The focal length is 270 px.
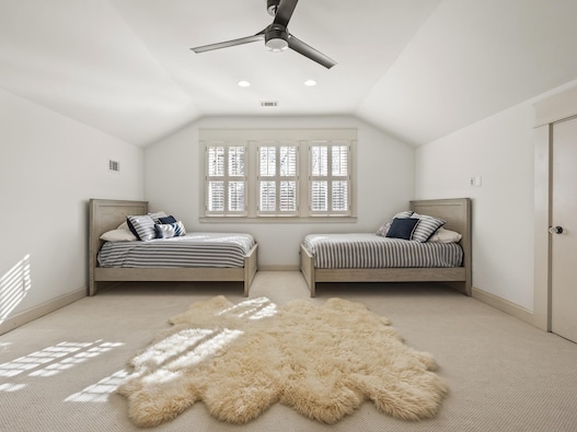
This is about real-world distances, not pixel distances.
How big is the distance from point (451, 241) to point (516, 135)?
4.31 feet

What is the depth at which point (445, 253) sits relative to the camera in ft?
10.9

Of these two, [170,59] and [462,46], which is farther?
[170,59]

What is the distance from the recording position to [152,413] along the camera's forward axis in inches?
49.3

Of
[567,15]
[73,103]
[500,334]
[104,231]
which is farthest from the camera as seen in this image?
[104,231]

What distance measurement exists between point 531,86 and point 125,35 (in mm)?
3607

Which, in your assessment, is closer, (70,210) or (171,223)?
(70,210)

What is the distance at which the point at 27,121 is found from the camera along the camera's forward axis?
7.80ft

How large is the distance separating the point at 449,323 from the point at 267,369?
1.82 m

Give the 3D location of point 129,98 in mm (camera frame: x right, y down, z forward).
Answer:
(-1908, -1410, 3109)

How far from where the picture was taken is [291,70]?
9.90ft

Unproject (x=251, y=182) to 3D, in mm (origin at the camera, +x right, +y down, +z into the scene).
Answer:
(-647, -591, 4554)

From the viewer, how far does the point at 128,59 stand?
2542 mm

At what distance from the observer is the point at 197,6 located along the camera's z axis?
2.04 metres

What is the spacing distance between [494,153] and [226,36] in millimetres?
3010

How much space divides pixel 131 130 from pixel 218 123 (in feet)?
4.44

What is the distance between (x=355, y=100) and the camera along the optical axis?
3929 mm

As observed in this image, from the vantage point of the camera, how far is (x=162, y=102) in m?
3.49

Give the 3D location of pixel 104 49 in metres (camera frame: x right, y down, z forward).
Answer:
(-1.65, -1.49, 2.30)

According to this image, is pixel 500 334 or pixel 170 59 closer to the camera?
pixel 500 334

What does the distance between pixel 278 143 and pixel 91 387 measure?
3.90 metres

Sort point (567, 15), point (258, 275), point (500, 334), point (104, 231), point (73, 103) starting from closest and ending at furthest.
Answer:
1. point (567, 15)
2. point (500, 334)
3. point (73, 103)
4. point (104, 231)
5. point (258, 275)

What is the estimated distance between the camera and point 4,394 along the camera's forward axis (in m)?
1.42
